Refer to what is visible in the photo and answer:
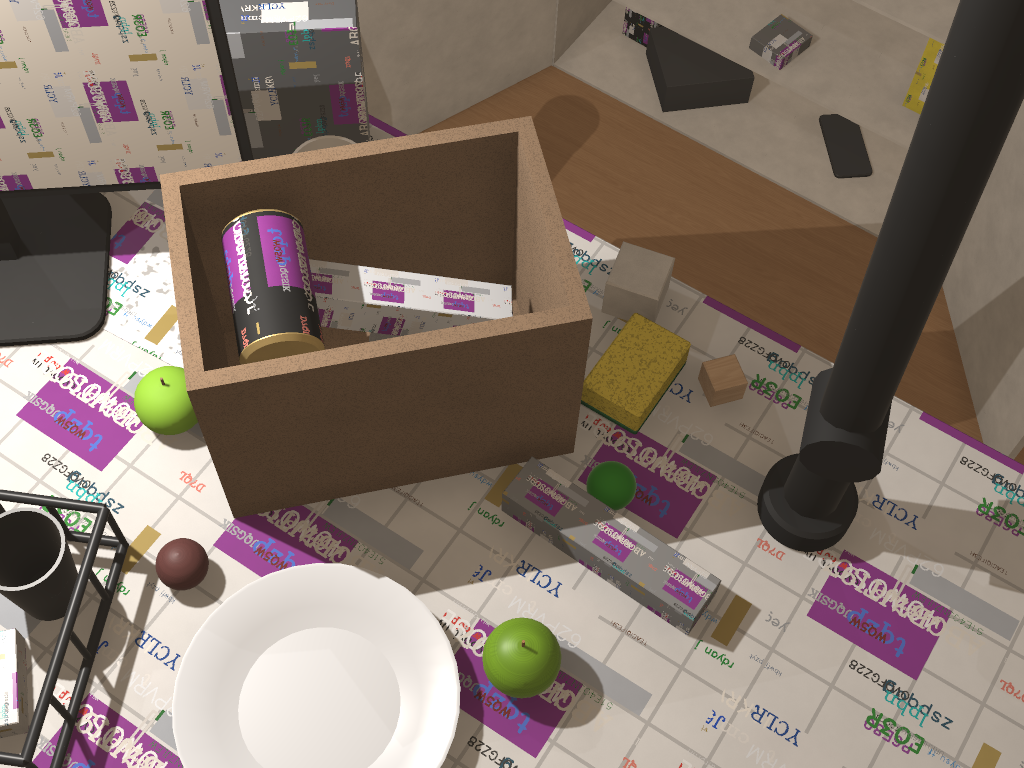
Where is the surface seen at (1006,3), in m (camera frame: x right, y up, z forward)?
(0.235, 0.180, 0.640)

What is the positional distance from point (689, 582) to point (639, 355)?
21.7 cm

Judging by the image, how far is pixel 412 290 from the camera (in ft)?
3.74

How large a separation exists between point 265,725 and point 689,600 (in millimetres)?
351

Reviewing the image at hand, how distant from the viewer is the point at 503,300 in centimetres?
116.1

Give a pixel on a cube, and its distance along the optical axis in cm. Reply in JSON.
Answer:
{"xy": [722, 380], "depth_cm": 120.0}

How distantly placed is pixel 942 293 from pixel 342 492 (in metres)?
1.55

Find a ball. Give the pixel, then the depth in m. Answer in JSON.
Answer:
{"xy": [182, 564], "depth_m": 1.090}

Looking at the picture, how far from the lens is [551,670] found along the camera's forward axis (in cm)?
105.1

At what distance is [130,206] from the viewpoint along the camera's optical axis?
51.89 inches

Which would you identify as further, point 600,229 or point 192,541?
point 600,229

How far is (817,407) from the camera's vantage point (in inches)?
40.36

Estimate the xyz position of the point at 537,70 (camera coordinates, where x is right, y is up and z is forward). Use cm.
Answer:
(4.9, 60.7, 261.5)

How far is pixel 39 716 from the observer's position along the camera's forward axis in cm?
98.9

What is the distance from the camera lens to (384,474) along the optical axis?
1.15 meters

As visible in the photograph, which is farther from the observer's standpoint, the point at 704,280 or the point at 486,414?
the point at 704,280

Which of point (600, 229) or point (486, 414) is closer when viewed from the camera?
point (486, 414)

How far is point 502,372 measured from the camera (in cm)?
104.3

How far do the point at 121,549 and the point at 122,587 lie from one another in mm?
32
